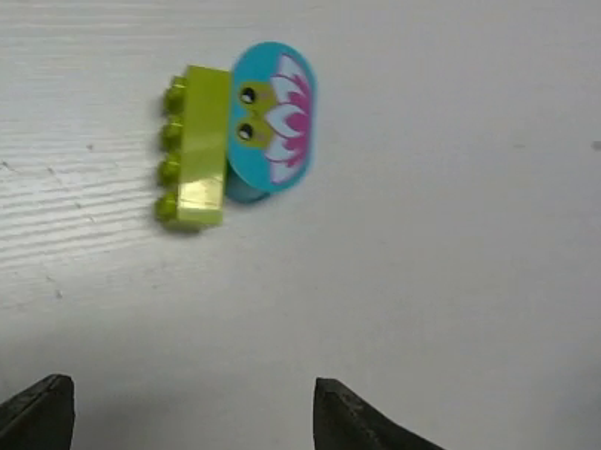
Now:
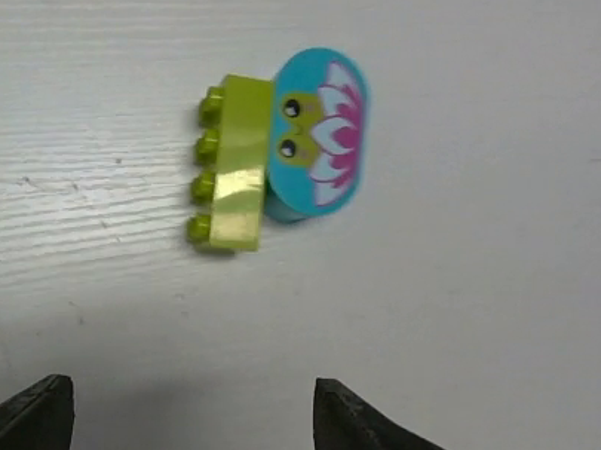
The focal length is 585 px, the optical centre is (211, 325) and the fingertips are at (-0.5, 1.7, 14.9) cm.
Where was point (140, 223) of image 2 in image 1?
[111, 204]
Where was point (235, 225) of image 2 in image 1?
[199, 203]
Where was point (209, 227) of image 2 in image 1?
[176, 206]
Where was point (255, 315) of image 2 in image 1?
[221, 288]
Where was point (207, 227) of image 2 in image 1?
[174, 205]
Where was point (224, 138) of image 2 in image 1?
[188, 124]
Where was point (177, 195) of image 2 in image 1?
[145, 178]
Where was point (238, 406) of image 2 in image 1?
[212, 389]
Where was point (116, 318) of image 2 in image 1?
[92, 293]
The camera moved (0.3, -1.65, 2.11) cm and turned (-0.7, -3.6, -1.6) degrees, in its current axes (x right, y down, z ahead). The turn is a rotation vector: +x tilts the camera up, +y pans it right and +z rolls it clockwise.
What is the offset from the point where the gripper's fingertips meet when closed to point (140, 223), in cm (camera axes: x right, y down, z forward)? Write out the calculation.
In image 1: (111, 204)
Lens distortion: small
Corrected for the turn = (111, 204) rotated by (0.7, 3.6, 1.6) degrees = (152, 195)
Parallax in y = 195 - 223 = -28 px
Pixels from centre = 195 - 325 = -130 px
Depth = (focal length * move down - pixels from centre * move ahead) / parallax = (585 * (-1.65) - (-130) * 2.11) / (-28) = (-965.25 - (-274.3)) / (-28) = -690.95 / (-28) = 24.7 cm
Right of the camera = (x - centre x) * depth / focal length = (140 - 211) * 24.7 / 585 = -3.0 cm
Down from the camera = (y - centre y) * depth / focal length = (223 - 325) * 24.7 / 585 = -4.3 cm
Offset = (right, down, depth) - fingertips = (-3.0, -4.3, 24.7) - (-0.5, 1.7, 14.9) = (-2.5, -6.0, 9.8) cm
Would closing now pinch that exact spot? no
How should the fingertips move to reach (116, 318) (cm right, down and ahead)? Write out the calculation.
In image 1: (92, 293)
Lens distortion: small
Corrected for the turn = (92, 293) rotated by (0.7, 3.6, 1.6) degrees = (131, 283)
Parallax in y = 283 - 318 = -35 px
Pixels from centre = 283 - 325 = -42 px
Depth = (focal length * move down - pixels from centre * move ahead) / parallax = (585 * (-1.65) - (-42) * 2.11) / (-35) = (-965.25 - (-88.62)) / (-35) = -876.63 / (-35) = 25.0 cm
Right of the camera = (x - centre x) * depth / focal length = (116 - 211) * 25.0 / 585 = -4.1 cm
Down from the camera = (y - centre y) * depth / focal length = (318 - 325) * 25.0 / 585 = -0.3 cm
Offset = (right, down, depth) - fingertips = (-4.1, -0.3, 25.0) - (-0.5, 1.7, 14.9) = (-3.6, -2.0, 10.1) cm
Would closing now pinch that exact spot? no
